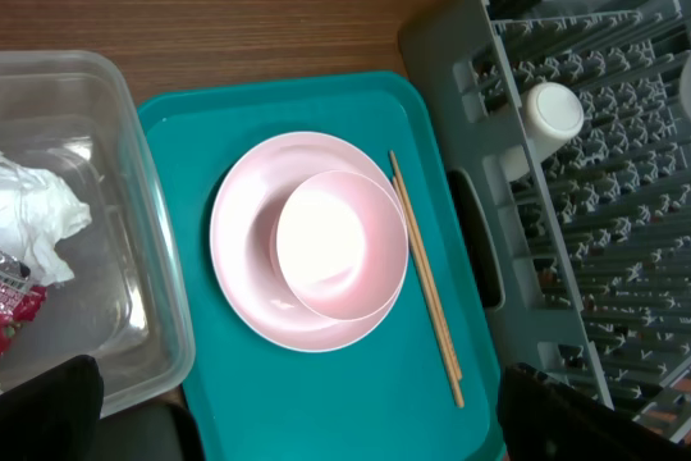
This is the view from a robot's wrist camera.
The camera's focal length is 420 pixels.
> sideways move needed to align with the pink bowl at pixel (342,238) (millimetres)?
Just about 37 millimetres to the right.
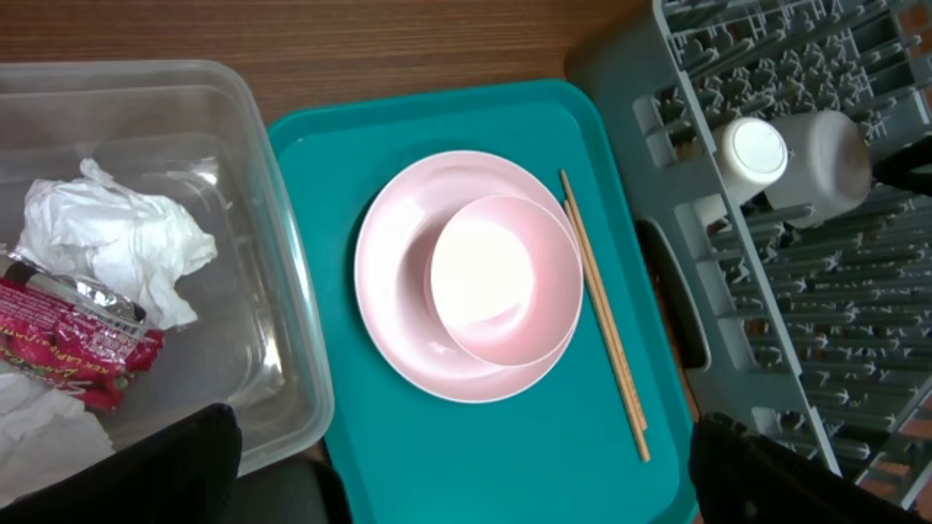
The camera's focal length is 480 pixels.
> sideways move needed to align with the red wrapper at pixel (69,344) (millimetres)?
Just about 189 millimetres to the left.
